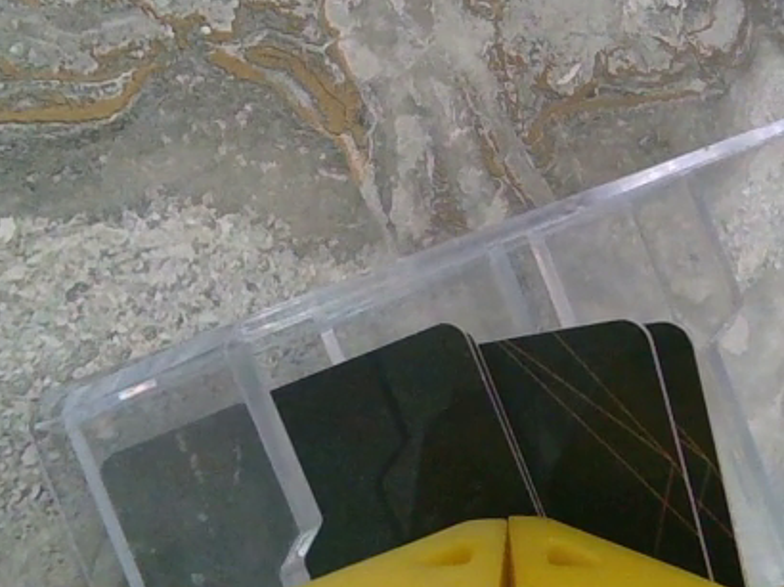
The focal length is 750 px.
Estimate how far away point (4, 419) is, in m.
0.11
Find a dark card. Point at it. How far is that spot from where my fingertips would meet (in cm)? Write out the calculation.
Where the fingertips would meet: pixel (505, 558), depth ~ 9.3 cm
Dark card: pixel (582, 391), depth ~ 8.6 cm
Ahead = object depth - fingertip depth = 8.6 - 9.3 = -0.7 cm
Right of the fingertips ~ 0.9 cm
Down from the fingertips ~ -2.2 cm
Total distance = sqrt(ahead**2 + right**2 + down**2) = sqrt((-0.7)**2 + 0.9**2 + (-2.2)**2) = 2.5 cm
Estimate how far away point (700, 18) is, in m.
0.22
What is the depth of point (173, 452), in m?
0.12
